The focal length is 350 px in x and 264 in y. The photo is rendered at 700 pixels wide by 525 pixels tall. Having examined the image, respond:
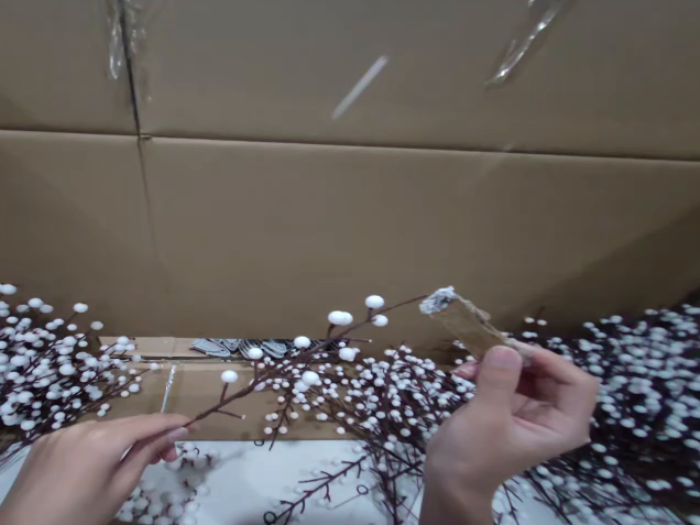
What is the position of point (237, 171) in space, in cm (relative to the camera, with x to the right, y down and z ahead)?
(-12.1, -12.9, 37.5)

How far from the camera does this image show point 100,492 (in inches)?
5.46

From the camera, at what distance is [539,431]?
220 mm

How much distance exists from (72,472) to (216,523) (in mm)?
277

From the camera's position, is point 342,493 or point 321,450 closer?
point 342,493

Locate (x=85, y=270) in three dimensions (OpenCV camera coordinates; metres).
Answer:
(-0.340, 0.008, 0.383)

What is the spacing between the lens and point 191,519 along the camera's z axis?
29.5 centimetres

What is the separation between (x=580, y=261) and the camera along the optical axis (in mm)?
600

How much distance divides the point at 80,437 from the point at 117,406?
33.2 cm

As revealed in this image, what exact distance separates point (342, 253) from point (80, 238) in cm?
33.3

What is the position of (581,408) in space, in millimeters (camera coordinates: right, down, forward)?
(124, 109, 222)

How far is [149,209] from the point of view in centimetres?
36.6

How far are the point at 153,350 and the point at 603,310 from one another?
75.0 cm

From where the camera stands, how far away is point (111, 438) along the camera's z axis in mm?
155

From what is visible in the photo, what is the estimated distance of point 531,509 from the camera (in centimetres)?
42.9

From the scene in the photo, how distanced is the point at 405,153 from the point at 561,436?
0.346 meters

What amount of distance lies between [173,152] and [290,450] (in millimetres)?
498

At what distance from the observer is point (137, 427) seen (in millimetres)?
170

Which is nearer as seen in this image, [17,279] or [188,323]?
[17,279]

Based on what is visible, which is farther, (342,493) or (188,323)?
(188,323)

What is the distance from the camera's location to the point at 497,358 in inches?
9.24
